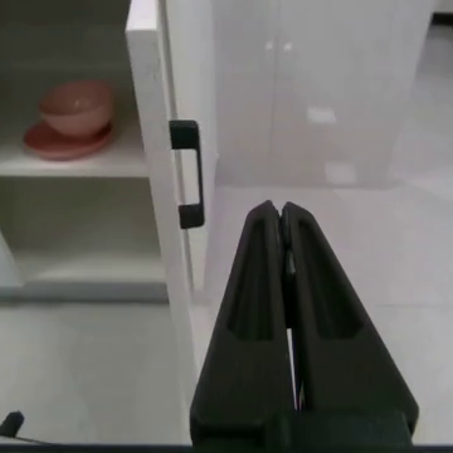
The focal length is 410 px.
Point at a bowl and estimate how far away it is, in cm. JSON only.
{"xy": [72, 123], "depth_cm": 77.4}
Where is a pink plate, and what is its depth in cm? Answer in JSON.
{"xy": [55, 146], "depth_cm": 79.6}
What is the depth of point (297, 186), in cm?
145.5
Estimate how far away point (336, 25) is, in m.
1.134
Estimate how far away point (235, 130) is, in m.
1.350
